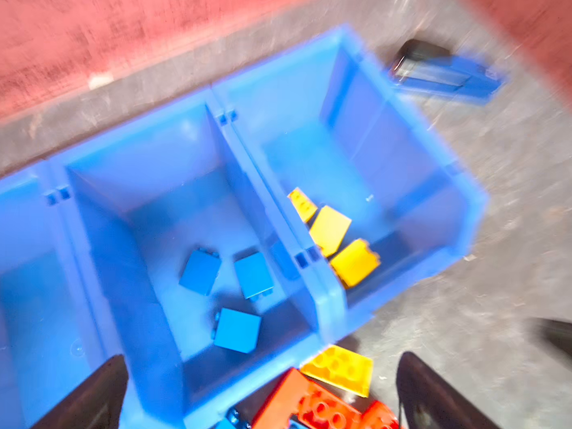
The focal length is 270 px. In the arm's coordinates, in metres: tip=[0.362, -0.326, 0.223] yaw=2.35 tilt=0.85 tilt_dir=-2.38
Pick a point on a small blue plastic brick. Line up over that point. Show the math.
Small blue plastic brick: at (200, 273)
Where the gripper would land: (258, 340)
Gap right in the image ≈ -0.062 m
Gap up in the image ≈ 0.063 m
Image right, in the arm's axes = (cos(yaw), sin(yaw)) = (cos(2.35), sin(2.35)) = (-0.703, 0.711)
Image up, in the arm's axes = (-sin(yaw), cos(yaw)) = (-0.711, -0.703)
Move = gap right × image right + gap up × image up = -0.062 × (-0.703, 0.711) + 0.063 × (-0.711, -0.703) = (-0.001, -0.088) m
Target = tip + move = (0.362, -0.326) + (-0.001, -0.088) = (0.361, -0.414) m
Length of the move = √((-0.001)² + (-0.088)²) = 0.088 m
Lined up before moving (within 0.02 m)? 0.088 ≥ 0.02, so no
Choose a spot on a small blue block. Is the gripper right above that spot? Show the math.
Small blue block: at (236, 330)
Where the gripper would land: (258, 340)
Gap right in the image ≈ -0.021 m
Gap up in the image ≈ 0.010 m
Image right, in the arm's axes = (cos(yaw), sin(yaw)) = (cos(2.35), sin(2.35)) = (-0.703, 0.711)
Image up, in the arm's axes = (-sin(yaw), cos(yaw)) = (-0.711, -0.703)
Move = gap right × image right + gap up × image up = -0.021 × (-0.703, 0.711) + 0.010 × (-0.711, -0.703) = (0.008, -0.022) m
Target = tip + move = (0.362, -0.326) + (0.008, -0.022) = (0.370, -0.348) m
Length of the move = √(0.008² + (-0.022)²) = 0.023 m
Lined up (within 0.02 m)? 0.023 ≥ 0.02, so no
